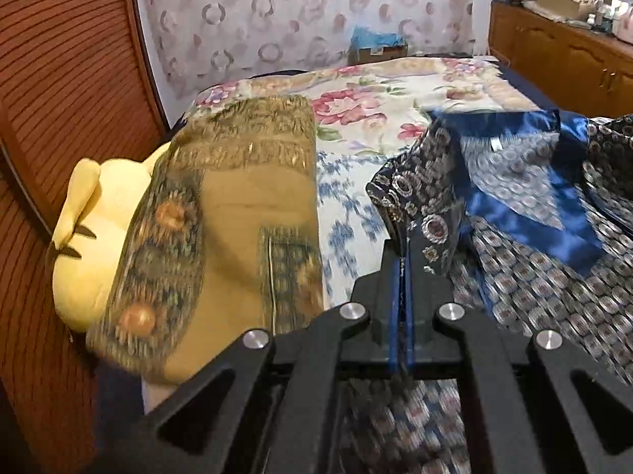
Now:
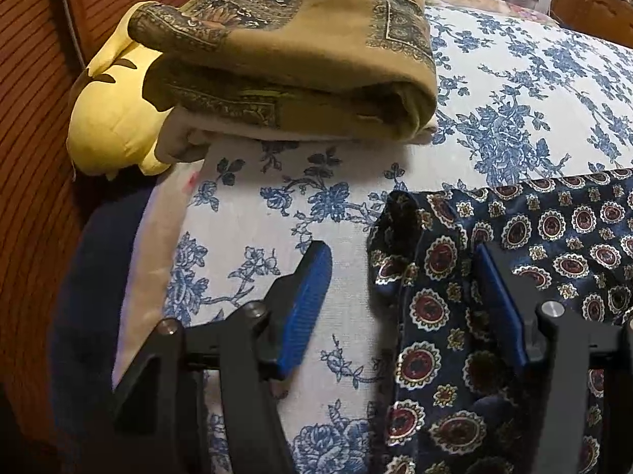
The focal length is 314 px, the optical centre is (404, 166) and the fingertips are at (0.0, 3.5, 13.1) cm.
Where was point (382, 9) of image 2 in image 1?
[268, 279]
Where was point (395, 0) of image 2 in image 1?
[281, 250]
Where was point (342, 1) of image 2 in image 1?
[234, 272]
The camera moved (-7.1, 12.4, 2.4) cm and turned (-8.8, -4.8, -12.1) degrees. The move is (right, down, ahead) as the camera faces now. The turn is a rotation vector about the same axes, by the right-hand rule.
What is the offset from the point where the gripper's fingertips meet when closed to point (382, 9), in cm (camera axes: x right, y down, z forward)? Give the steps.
In image 1: (268, 279)
Lens distortion: too large to triangulate
Depth by eye ≈ 17.0 cm
Right of the camera ≈ -1.3 cm
Down from the camera ≈ -9.4 cm
From the fingertips = (right, down, depth) - fingertips = (-1.3, -9.4, 17.0) - (0.0, 3.5, 13.1) = (-1.3, -12.9, 3.9) cm
Would closing now pinch that exact spot? no
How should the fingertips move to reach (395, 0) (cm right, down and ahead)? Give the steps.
In image 1: (281, 250)
Lens distortion: too large to triangulate
Depth by eye ≈ 18.6 cm
Right of the camera ≈ -0.6 cm
Down from the camera ≈ -11.0 cm
From the fingertips = (right, down, depth) - fingertips = (-0.6, -11.0, 18.6) - (0.0, 3.5, 13.1) = (-0.6, -14.5, 5.5) cm
Would closing now pinch that exact spot? no
